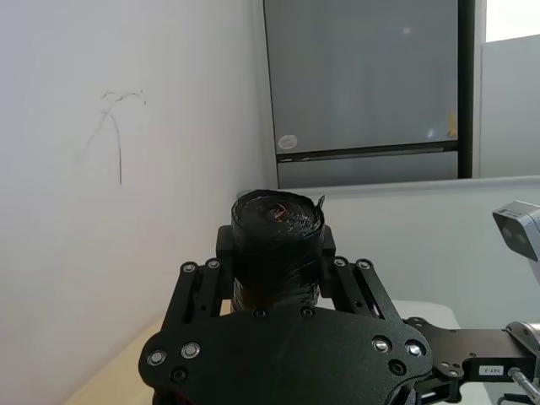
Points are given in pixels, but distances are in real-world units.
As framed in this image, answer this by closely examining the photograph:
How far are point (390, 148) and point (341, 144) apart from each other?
0.16m

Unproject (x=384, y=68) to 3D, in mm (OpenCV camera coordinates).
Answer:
(354, -428, 1029)

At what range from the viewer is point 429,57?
993 millimetres

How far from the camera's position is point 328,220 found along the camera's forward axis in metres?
0.87

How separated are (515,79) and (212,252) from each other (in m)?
0.94

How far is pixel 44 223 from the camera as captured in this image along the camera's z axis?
39.8 cm

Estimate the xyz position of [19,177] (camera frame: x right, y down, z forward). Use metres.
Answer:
(-0.283, -0.033, 0.372)

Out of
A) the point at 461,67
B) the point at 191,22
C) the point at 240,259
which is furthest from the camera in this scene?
the point at 461,67

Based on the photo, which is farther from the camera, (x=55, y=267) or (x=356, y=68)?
(x=356, y=68)

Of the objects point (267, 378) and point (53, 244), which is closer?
point (267, 378)

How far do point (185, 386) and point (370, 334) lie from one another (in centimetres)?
5.8

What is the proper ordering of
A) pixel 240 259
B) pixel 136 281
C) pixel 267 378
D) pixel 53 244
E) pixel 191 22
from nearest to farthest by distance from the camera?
1. pixel 267 378
2. pixel 240 259
3. pixel 53 244
4. pixel 136 281
5. pixel 191 22

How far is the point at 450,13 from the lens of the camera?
0.95 metres

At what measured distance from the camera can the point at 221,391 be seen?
8.9 centimetres

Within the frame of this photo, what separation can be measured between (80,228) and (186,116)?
34.5 cm

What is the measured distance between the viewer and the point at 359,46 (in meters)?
1.03

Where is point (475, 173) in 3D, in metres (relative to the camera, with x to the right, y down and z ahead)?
(0.615, -0.099, 0.990)

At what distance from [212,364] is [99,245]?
0.45 meters

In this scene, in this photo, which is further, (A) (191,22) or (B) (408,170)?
(B) (408,170)

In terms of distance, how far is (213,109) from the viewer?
31.96 inches

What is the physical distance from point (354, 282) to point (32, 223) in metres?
0.40

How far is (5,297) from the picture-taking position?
0.35 m

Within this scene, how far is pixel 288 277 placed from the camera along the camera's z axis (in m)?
0.15
